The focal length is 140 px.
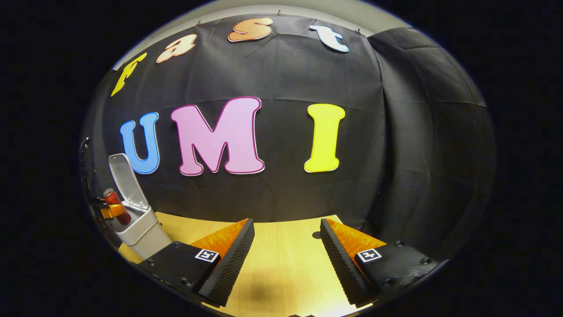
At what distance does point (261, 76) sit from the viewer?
0.424 meters

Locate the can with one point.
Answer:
[116, 206]

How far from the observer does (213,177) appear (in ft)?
1.682

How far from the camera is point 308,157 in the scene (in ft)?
1.817

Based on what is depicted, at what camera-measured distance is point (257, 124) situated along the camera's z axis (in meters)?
0.475

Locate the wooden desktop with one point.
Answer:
[286,273]

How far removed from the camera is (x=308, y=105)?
0.487 metres

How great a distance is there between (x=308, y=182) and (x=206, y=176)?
16.93 inches

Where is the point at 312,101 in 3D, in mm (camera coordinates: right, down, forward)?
(114, -264, 486)

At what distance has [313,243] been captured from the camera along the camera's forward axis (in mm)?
502

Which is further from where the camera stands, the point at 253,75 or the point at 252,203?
the point at 252,203

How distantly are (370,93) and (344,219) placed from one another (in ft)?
2.650

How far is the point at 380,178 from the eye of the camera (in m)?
0.666

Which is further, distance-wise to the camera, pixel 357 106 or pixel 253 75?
pixel 357 106

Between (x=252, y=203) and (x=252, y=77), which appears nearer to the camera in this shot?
(x=252, y=77)

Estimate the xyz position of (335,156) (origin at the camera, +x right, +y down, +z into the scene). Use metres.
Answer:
(0.227, -0.029, 0.576)

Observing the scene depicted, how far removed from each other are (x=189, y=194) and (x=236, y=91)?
0.539m

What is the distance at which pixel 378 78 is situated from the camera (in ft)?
1.660

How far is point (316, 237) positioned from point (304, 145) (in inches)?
18.31
